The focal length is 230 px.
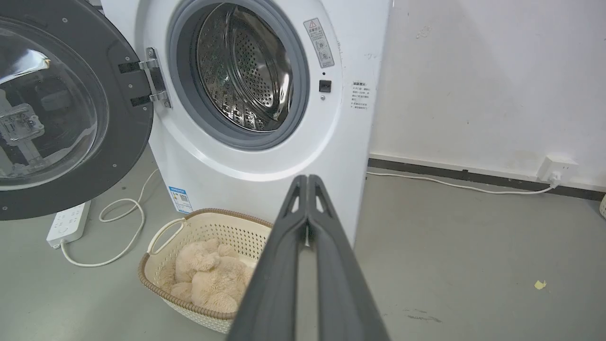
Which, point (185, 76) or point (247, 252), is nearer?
point (185, 76)

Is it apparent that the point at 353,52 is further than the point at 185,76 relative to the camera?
No

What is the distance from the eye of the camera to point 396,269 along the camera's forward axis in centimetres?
64.4

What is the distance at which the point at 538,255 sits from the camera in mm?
649

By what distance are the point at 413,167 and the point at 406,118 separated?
0.731 ft

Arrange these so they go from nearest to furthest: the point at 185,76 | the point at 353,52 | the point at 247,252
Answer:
the point at 353,52, the point at 185,76, the point at 247,252

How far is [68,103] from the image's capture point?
1.303 ft

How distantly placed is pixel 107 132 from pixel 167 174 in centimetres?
23.4

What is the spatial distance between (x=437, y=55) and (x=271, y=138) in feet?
2.170

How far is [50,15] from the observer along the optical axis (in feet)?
1.241

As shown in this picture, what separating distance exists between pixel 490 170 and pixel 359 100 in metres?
0.826

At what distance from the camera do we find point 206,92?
0.631 metres

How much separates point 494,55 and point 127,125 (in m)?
1.078

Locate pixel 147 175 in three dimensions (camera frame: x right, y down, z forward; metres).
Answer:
(-0.712, 0.042, 1.059)

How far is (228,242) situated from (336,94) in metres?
0.505

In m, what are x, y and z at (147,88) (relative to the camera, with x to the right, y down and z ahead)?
(-0.358, -0.183, 0.530)

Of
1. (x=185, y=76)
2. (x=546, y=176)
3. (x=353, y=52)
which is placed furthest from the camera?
(x=546, y=176)

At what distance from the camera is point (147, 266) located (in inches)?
19.66

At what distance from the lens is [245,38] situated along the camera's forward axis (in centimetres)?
71.7

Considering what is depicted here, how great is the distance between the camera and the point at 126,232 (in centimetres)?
76.7

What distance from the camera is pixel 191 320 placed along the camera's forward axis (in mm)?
532

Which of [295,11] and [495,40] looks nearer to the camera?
[295,11]

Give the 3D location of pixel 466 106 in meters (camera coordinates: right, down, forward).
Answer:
(0.597, -0.219, 0.826)
